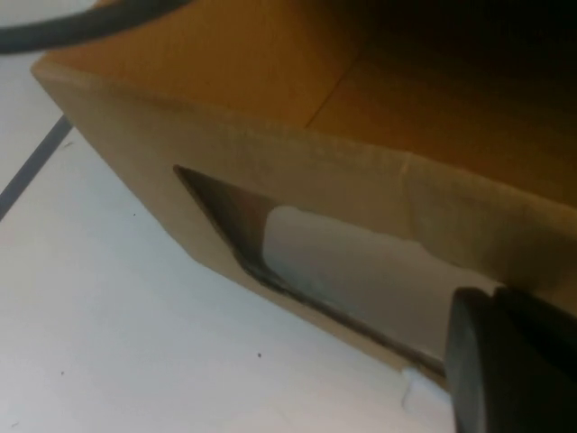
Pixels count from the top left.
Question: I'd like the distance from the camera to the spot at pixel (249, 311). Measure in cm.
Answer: That's 44.7 centimeters.

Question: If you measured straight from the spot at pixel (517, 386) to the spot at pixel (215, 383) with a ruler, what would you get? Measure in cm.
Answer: Somewhere around 36.8 centimeters.

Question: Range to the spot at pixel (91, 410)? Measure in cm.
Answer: Depth: 43.7 centimeters.

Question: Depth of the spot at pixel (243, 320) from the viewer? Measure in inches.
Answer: Close to 17.5 inches.

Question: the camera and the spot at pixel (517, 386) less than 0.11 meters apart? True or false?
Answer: True

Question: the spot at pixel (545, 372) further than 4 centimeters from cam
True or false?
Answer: True

